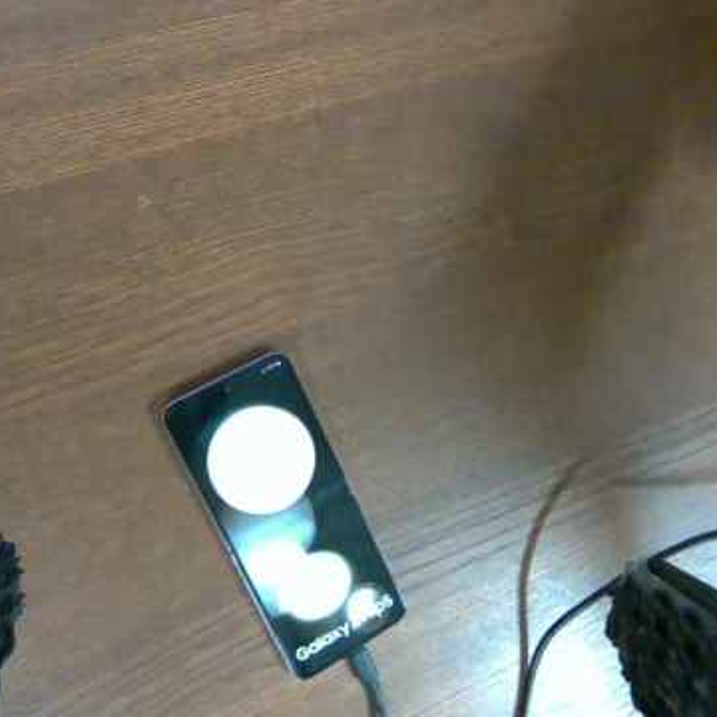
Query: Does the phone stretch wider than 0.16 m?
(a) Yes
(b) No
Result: b
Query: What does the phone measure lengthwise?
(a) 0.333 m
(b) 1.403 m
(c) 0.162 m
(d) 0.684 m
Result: c
